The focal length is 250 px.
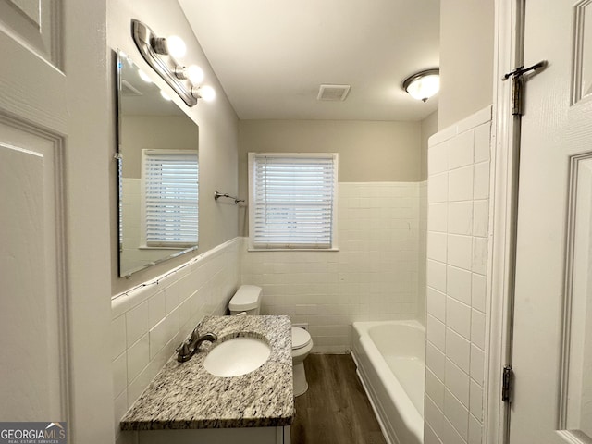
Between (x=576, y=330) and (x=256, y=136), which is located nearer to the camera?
(x=576, y=330)

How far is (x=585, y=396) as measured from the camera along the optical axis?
1.83 feet

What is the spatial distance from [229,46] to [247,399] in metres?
1.83

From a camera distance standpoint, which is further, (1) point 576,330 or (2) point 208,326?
(2) point 208,326

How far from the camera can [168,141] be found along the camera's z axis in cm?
110

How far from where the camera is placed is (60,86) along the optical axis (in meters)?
0.40

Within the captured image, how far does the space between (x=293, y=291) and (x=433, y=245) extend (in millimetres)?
1781

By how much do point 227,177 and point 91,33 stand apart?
5.39 ft

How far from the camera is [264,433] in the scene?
812mm

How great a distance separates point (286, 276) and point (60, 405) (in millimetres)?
2257

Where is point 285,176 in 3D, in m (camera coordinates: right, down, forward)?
(-0.11, -0.49, 2.65)

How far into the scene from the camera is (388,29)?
138cm

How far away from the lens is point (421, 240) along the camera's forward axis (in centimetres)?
258

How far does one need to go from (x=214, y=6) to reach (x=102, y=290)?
1.42 metres

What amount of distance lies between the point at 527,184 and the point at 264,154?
224cm

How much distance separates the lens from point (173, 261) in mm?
1127

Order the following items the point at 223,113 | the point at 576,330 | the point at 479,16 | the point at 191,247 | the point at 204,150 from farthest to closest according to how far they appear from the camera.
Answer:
the point at 223,113
the point at 204,150
the point at 191,247
the point at 479,16
the point at 576,330

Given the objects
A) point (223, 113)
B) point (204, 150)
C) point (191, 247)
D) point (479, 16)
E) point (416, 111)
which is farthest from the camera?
point (416, 111)

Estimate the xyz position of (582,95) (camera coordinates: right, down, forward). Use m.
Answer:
(0.65, -0.29, 0.56)

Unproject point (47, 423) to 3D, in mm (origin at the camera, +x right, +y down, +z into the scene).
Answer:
(-386, 313, 383)

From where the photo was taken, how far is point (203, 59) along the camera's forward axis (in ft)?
5.15

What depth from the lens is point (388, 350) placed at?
8.23ft

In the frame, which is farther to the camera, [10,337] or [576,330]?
[576,330]
